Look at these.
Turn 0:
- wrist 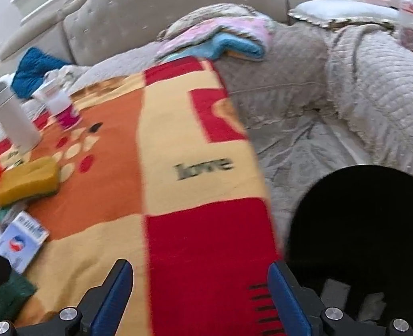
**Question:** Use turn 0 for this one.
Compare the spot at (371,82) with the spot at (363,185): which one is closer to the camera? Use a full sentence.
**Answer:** Of the two, the spot at (371,82) and the spot at (363,185), the one nearest the camera is the spot at (363,185).

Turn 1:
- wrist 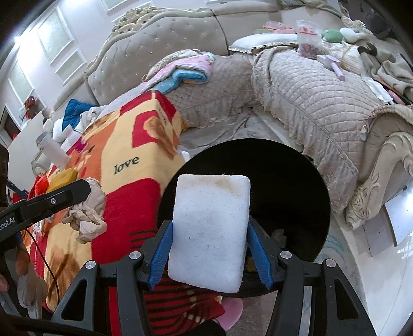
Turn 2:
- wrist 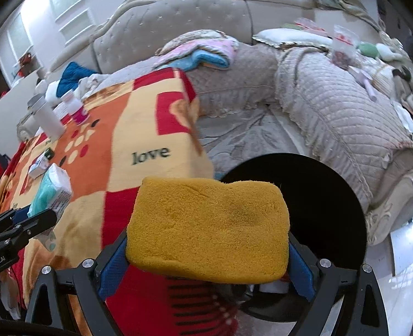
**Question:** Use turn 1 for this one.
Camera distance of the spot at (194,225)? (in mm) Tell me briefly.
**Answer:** The scene depth at the spot at (194,225) is 111mm.

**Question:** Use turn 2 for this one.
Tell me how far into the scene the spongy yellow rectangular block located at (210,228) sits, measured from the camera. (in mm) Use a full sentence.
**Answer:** The spongy yellow rectangular block located at (210,228) lies at roughly 90mm from the camera.

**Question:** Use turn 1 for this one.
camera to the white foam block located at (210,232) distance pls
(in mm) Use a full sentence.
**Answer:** The white foam block located at (210,232) lies at roughly 106mm from the camera.

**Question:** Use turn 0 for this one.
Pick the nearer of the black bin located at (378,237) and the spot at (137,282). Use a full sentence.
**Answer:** Comparing how far the black bin located at (378,237) and the spot at (137,282) are from the camera, the nearer is the spot at (137,282).

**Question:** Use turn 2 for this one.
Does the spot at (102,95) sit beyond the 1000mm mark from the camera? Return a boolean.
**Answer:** false

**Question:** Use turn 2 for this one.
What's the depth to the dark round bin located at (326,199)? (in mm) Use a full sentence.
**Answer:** The camera sees the dark round bin located at (326,199) at a depth of 193mm.

